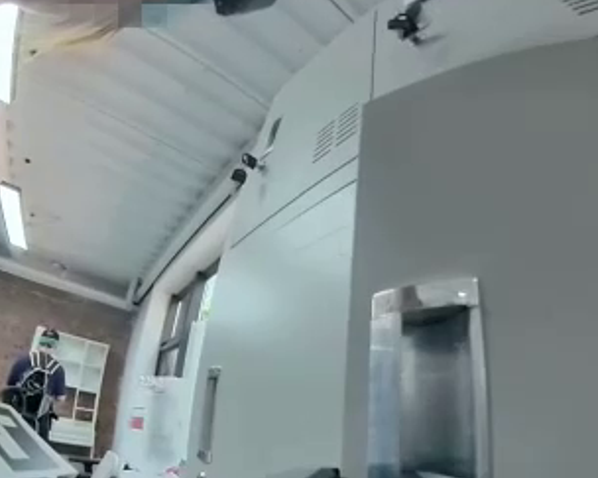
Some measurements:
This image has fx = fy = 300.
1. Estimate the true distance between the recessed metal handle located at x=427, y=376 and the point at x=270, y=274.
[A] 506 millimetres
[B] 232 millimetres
B
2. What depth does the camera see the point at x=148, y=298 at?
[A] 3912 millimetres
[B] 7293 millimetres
A
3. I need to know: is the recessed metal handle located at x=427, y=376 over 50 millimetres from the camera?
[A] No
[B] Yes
B
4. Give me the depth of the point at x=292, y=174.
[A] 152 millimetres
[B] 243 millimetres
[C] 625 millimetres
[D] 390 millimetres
D
